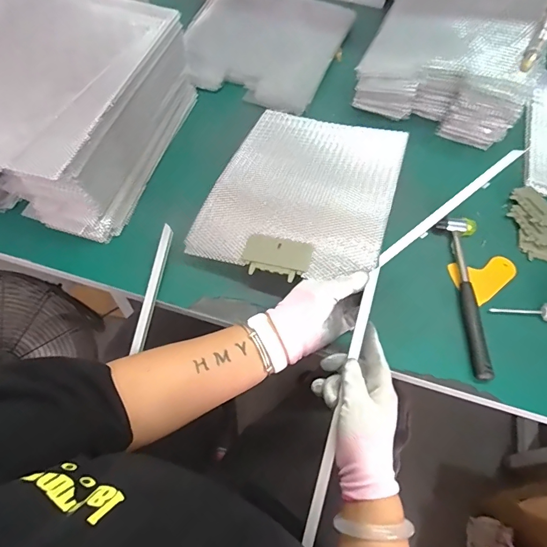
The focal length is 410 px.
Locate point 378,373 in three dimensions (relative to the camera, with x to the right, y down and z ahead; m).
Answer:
(0.114, 0.109, 0.445)

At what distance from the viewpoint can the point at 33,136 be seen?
0.458m

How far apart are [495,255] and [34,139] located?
628 mm

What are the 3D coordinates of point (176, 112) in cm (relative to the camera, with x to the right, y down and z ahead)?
(-16.1, -26.8, 68.0)

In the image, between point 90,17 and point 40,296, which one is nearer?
point 90,17

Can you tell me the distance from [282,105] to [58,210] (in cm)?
41.0

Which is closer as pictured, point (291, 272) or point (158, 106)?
point (291, 272)

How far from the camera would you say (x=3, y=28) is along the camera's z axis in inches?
21.85

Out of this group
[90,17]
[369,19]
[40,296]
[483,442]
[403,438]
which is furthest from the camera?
[483,442]

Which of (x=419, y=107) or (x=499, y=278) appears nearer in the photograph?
(x=499, y=278)

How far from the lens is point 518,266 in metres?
0.598

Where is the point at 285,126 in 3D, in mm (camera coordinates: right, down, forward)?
(20, -243, 678)

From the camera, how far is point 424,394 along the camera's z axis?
4.183 ft

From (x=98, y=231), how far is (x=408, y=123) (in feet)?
1.811

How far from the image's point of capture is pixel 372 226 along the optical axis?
53.4 centimetres

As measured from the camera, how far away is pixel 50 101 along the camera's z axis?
487 mm

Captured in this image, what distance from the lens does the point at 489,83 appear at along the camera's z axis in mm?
571

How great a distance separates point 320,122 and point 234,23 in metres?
0.288

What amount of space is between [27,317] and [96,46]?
2.198 ft

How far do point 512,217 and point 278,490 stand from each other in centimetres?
55.2

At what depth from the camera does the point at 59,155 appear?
44.6 centimetres

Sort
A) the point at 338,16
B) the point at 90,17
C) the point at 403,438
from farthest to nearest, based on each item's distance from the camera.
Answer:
the point at 338,16 > the point at 403,438 > the point at 90,17

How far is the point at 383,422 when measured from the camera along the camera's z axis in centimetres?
41.6
